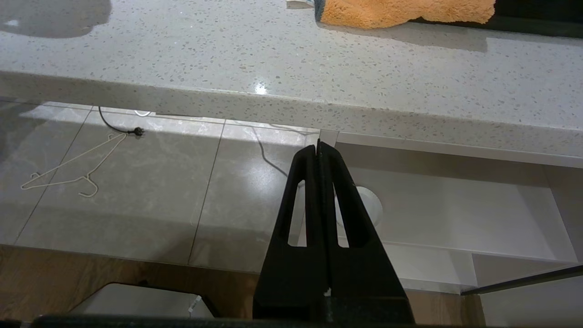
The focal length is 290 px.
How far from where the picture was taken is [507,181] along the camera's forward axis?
624 mm

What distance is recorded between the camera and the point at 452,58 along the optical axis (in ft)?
0.95

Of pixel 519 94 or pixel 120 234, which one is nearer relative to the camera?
pixel 519 94

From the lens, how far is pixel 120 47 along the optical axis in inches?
11.13

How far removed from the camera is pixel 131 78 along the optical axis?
0.27 m

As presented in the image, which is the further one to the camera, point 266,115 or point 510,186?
point 510,186

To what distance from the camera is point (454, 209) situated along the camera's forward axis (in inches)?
23.34

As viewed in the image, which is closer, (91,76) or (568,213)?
(91,76)

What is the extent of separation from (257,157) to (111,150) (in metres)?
0.61

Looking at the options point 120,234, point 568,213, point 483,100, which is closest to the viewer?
point 483,100

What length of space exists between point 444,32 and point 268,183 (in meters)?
0.93

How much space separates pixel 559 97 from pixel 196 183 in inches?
42.98

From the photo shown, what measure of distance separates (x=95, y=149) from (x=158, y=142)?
0.26 meters

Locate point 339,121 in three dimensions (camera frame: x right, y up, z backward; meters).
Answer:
(0.045, 0.043, -0.271)

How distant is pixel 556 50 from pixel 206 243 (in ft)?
3.42

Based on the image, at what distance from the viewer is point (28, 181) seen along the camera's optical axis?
1.15m

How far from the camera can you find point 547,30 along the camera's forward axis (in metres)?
0.30

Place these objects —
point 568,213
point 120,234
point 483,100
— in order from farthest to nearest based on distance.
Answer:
point 120,234, point 568,213, point 483,100

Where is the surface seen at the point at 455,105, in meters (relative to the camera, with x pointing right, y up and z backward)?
(0.148, 0.056, -0.259)

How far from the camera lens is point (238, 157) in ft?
4.02

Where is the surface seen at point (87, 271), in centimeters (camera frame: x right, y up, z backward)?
(-70.4, -35.6, -100.2)

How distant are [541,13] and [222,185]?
1044mm

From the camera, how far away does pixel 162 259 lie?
3.373 feet
